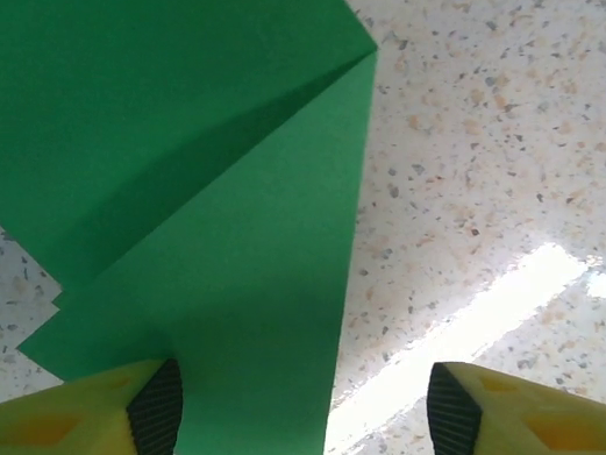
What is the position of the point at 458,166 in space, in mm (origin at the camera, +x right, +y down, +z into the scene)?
(46, -18, 134)

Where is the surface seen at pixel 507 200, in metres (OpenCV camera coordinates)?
(0.061, -0.008, 0.136)

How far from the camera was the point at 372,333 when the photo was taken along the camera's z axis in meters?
0.139

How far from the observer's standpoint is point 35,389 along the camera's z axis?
0.454 feet

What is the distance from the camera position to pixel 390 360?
14.0 centimetres

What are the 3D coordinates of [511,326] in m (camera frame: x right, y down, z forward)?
(0.064, 0.030, 0.140)

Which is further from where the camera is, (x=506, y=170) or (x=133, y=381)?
(x=506, y=170)

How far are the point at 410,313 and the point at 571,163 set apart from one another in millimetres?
66

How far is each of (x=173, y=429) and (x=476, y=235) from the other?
0.098 meters

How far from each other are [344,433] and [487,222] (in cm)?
7.8

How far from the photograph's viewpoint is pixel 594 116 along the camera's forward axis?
5.26 inches

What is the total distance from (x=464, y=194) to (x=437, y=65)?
0.039 meters

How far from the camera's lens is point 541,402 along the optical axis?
72 millimetres

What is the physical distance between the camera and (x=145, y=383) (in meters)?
0.078

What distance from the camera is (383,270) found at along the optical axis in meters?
0.137

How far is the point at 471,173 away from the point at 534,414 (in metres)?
0.080

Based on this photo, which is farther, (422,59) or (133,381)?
(422,59)

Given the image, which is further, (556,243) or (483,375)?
(556,243)

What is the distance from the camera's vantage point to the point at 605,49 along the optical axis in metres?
0.132

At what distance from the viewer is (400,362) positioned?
14.0cm

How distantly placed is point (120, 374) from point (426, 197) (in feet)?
0.311
